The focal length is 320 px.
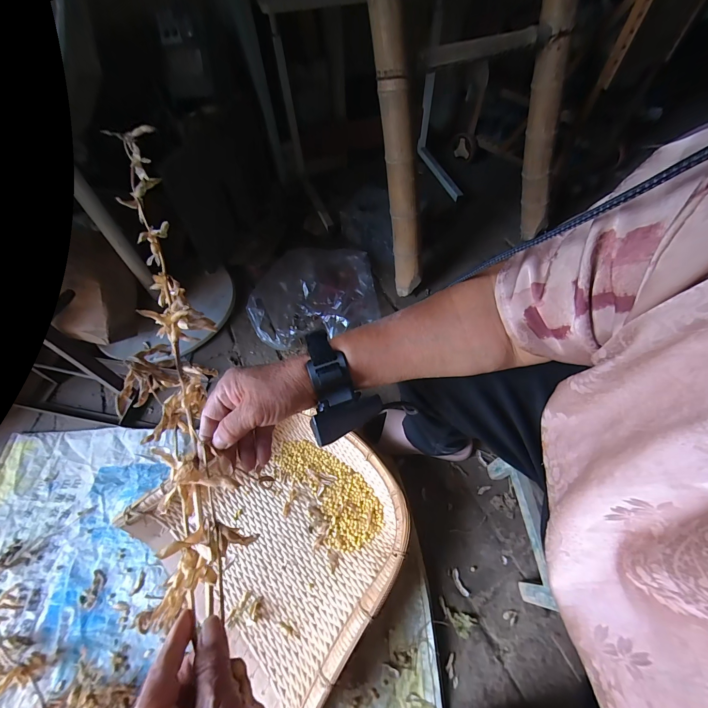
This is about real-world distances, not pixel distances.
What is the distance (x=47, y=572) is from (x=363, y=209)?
115.3cm

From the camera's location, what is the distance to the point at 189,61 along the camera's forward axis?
101.1 centimetres

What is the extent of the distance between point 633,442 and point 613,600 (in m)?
0.10

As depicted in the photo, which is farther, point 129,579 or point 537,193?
point 537,193

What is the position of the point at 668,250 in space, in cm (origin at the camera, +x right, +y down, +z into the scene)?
(14.2, -4.7, 14.5)

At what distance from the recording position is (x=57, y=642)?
584mm

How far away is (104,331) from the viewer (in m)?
0.83

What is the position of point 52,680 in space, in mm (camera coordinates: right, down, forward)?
(-523, 566, 556)

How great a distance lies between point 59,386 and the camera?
2.899ft

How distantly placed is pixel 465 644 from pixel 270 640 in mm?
338

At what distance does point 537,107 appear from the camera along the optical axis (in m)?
0.82

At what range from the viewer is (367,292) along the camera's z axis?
968 millimetres

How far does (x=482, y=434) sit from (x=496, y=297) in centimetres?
18.2

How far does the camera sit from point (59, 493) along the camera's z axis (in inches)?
28.24

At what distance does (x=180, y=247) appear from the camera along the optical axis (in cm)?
89.2

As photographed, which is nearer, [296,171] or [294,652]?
[294,652]

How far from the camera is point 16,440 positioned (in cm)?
79.0

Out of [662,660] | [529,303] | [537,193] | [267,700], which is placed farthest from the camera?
[537,193]

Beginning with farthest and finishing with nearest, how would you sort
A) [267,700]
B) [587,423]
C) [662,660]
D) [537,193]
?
[537,193] → [267,700] → [587,423] → [662,660]

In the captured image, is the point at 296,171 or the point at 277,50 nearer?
the point at 277,50

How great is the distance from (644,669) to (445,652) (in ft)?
1.72

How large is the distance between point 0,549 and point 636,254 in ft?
3.65

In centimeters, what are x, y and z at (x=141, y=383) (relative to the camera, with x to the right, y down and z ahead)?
(-20.3, 2.8, 30.6)
